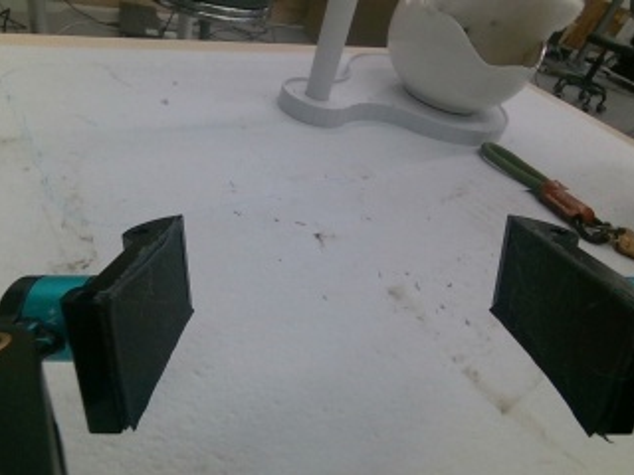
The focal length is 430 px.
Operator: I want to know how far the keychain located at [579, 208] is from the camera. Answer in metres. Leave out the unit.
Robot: 0.325
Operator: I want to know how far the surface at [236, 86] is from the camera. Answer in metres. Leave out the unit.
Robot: 0.353
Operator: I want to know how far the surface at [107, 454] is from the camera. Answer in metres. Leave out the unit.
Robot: 0.132
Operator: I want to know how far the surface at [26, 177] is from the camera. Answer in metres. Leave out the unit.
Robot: 0.211
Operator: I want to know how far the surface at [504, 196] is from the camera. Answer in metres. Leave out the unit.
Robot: 0.334
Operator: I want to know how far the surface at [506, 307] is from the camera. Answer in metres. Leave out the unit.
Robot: 0.104
